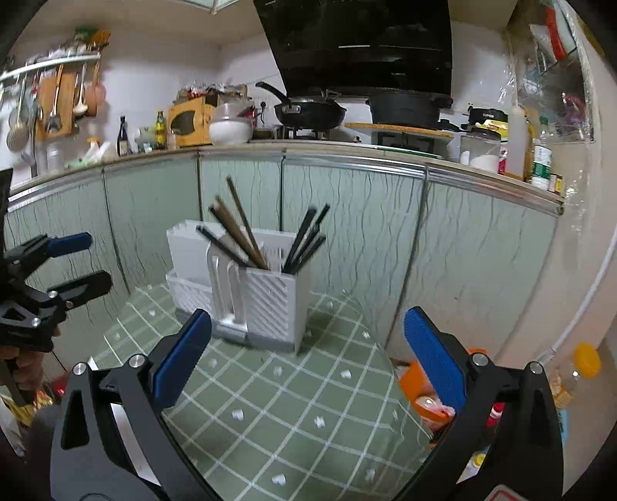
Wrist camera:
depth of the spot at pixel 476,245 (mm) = 522
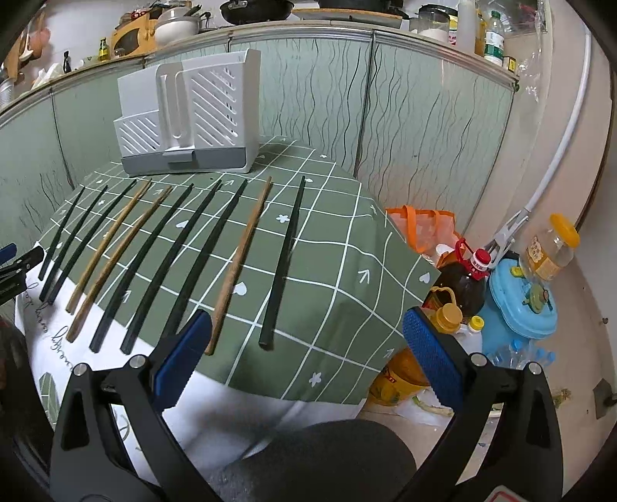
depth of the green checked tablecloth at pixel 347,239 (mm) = 226
